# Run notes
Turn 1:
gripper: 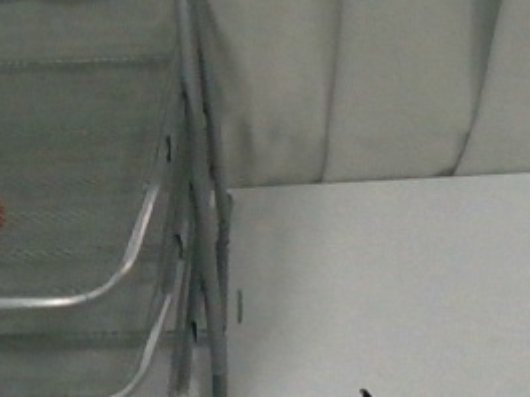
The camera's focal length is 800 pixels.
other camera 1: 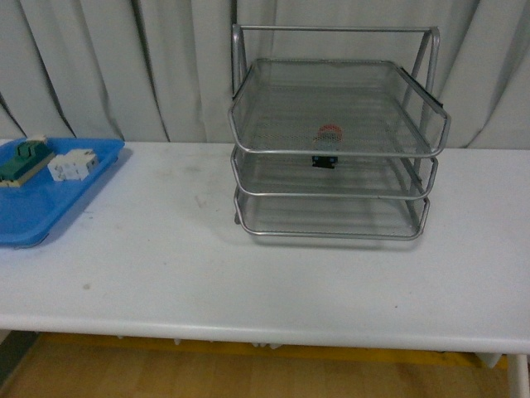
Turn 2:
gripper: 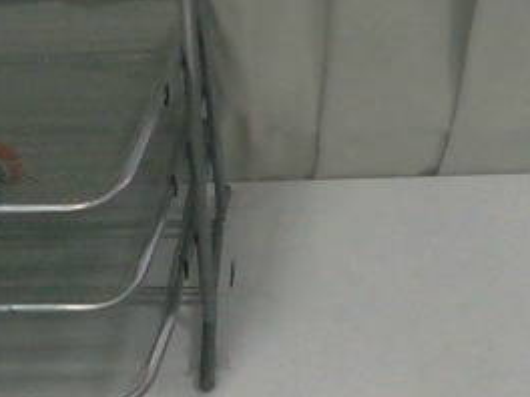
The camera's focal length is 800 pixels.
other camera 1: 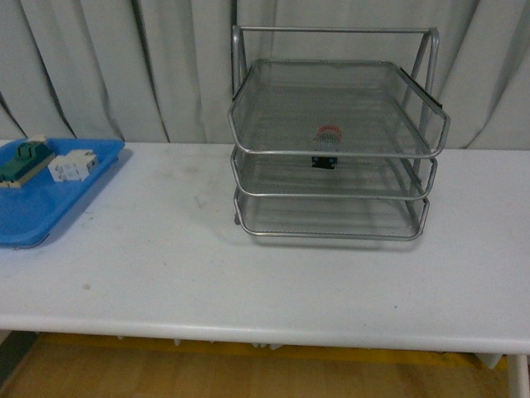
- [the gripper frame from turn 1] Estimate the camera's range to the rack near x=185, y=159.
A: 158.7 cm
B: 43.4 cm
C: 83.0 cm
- B: 43.4 cm
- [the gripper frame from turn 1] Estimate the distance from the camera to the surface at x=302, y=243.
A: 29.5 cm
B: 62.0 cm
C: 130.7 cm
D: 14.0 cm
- B: 62.0 cm
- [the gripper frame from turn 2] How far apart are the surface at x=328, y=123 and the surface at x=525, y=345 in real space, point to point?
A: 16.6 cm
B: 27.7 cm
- B: 27.7 cm
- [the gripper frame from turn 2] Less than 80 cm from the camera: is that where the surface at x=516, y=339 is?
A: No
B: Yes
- B: Yes
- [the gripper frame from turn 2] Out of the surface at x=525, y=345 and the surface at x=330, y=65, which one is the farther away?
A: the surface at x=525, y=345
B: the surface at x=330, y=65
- B: the surface at x=330, y=65
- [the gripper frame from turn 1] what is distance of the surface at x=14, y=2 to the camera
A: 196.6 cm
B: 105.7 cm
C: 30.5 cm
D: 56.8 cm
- D: 56.8 cm
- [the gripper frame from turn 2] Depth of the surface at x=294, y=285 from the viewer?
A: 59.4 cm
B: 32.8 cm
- A: 59.4 cm
